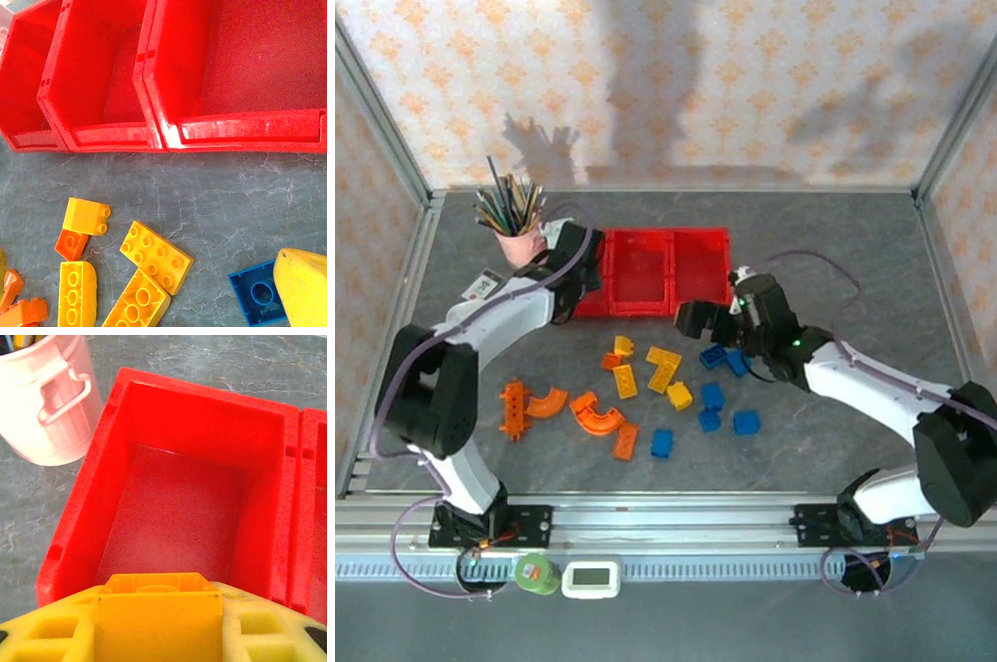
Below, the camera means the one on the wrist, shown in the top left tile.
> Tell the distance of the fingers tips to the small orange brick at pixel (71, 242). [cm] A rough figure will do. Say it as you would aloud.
Twenty-one centimetres
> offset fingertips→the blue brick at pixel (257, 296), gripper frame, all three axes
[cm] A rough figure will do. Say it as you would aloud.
Seven centimetres to the right / eight centimetres down / four centimetres forward
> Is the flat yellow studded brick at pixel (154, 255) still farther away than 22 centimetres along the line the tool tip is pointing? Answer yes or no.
No
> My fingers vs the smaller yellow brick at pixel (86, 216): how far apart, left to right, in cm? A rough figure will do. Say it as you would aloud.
Five centimetres to the left
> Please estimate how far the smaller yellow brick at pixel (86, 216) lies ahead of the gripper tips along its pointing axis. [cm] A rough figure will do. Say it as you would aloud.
Fourteen centimetres
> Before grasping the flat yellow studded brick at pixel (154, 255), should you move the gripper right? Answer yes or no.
Yes
